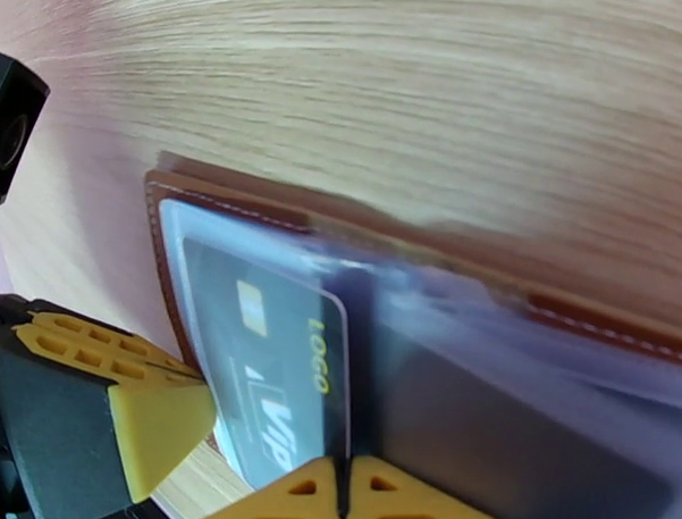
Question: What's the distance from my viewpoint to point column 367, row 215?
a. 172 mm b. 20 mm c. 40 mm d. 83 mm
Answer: d

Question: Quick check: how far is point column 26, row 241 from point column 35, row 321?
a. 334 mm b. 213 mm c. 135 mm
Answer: b

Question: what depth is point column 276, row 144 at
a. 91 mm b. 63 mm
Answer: a

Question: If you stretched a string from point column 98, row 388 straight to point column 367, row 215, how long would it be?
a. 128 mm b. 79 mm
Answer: b

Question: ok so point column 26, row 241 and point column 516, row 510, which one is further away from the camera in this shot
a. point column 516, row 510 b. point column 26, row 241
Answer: b

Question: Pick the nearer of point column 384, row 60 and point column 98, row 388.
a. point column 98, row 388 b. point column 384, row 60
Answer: b

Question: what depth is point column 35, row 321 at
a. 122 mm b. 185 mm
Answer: a

